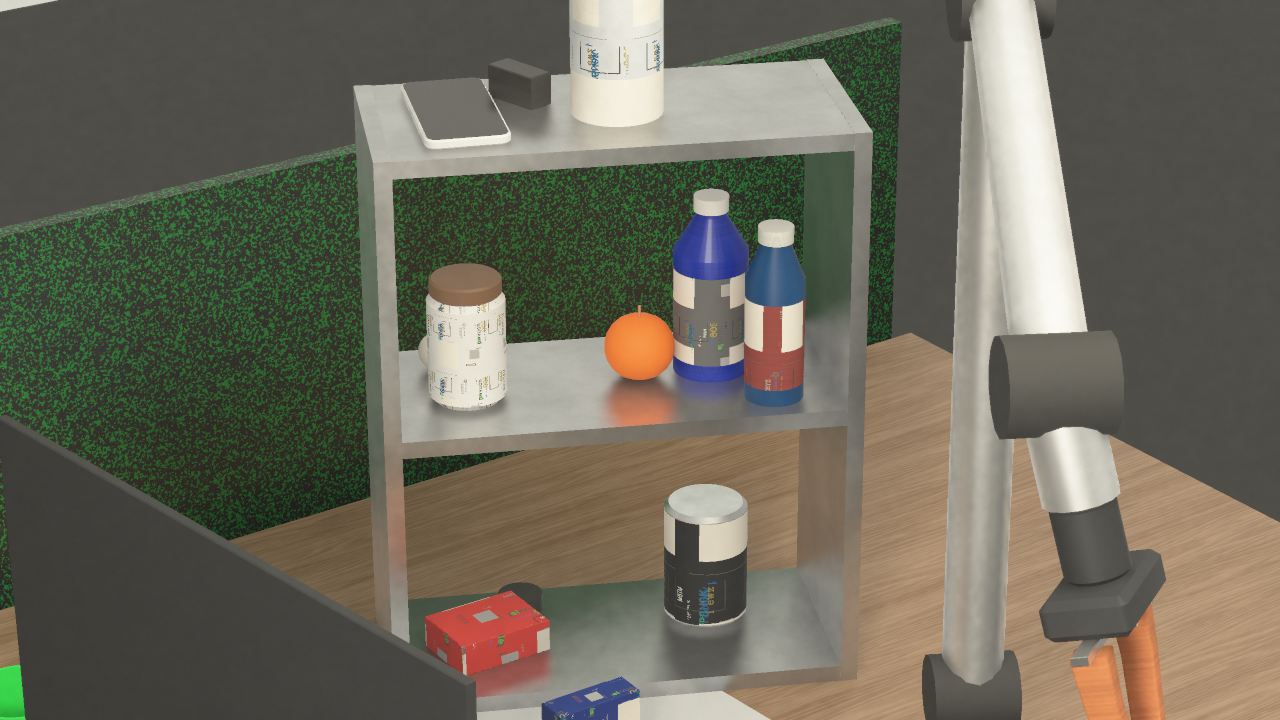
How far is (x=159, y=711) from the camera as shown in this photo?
2.185 meters

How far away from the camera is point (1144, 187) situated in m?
6.179

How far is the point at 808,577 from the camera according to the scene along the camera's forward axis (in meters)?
2.882

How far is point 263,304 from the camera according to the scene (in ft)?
9.866

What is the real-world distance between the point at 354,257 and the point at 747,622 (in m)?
0.539

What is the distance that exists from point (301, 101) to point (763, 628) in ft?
13.038

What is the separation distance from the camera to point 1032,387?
1.808 m

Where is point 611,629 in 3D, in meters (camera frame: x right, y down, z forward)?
(-0.025, 0.239, 2.829)

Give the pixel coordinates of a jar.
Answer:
(466,337)

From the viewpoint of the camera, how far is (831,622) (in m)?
2.795

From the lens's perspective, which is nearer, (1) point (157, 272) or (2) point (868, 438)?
(1) point (157, 272)

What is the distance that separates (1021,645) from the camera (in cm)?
283.2

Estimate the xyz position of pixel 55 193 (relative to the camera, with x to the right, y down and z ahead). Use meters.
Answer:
(-1.129, -0.322, 6.166)

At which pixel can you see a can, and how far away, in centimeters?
[705, 555], 279.5 centimeters

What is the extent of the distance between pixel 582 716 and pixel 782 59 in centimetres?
96.3

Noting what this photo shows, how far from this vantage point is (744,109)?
8.593 ft

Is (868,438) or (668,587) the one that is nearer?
(668,587)

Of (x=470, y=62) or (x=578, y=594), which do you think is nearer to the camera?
(x=578, y=594)

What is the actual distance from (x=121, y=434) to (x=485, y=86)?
21.98 inches
